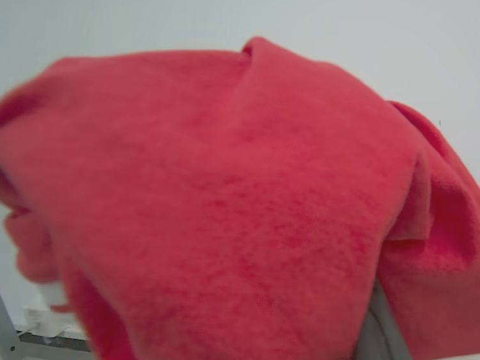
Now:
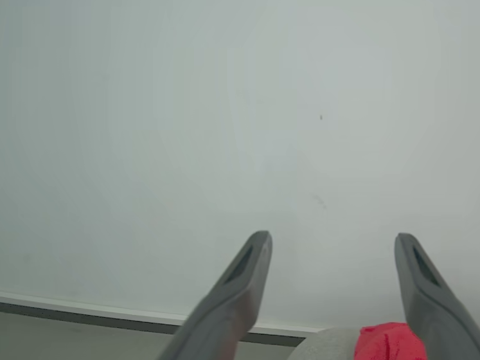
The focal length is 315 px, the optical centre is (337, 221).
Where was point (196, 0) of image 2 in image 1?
[295, 39]
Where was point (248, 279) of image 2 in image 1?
moved
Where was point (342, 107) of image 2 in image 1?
[432, 104]
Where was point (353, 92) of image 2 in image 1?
[441, 88]
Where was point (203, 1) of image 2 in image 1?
[301, 39]
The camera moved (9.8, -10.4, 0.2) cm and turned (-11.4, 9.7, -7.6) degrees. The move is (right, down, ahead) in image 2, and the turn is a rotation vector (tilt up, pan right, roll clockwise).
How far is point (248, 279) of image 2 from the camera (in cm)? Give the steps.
Same point in image 1: it moved, so can't triangulate
Depth ≈ 8.6 cm
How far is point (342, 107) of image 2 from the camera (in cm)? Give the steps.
Same point in image 1: (432, 104)
Lens distortion: small
With the camera's turn undone = (432, 104) rotated by (11.4, -9.7, 7.6) degrees = (402, 44)
Parallax in y = 44 − 107 = -63 px
Pixels from centre = 44 − 221 = -177 px
Depth = (focal length × move down − pixels from centre × move ahead) / parallax = (315 × (-10.4) − (-177) × 0.2) / (-63) = (-3276 − (-35.4)) / (-63) = -3240.6 / (-63) = 51.4 cm
